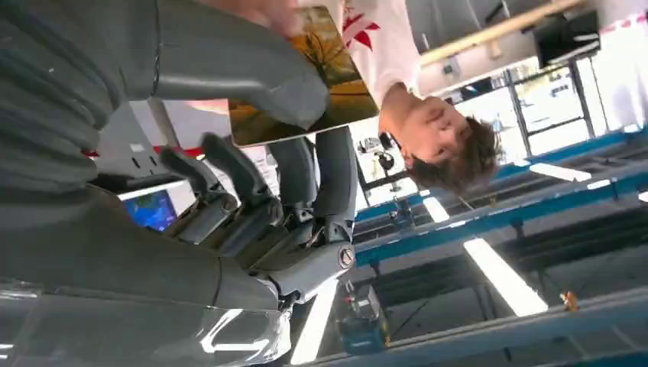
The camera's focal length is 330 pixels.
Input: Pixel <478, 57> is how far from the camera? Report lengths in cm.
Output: 271.5
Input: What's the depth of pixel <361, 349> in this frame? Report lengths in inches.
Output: 85.8
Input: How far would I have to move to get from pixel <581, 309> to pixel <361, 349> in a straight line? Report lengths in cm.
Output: 141.8
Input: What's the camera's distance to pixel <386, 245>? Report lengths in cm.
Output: 460.7
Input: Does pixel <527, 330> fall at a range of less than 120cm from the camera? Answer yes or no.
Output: no
